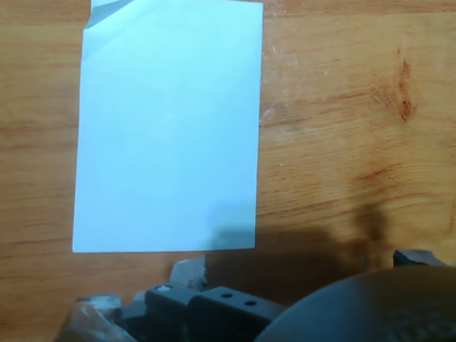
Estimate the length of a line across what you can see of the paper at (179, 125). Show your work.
Real size ~ 15.3 cm
Endpoints: (79, 122), (257, 128)
Size in pixels = sqrt((257 - 79)**2 + (128 - 122)**2) = 178 px
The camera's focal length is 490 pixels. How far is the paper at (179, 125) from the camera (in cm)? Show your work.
Distance from the camera = focal length * real size / size in pixels = 490 * 15.3 / 178 = 42.1 cm
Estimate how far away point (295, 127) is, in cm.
42.4
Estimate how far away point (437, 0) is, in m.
0.42
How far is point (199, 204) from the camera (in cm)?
42.4
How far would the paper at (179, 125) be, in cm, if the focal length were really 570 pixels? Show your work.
Distance from the camera = focal length * real size / size in pixels = 570 * 15.3 / 178 = 49.0 cm
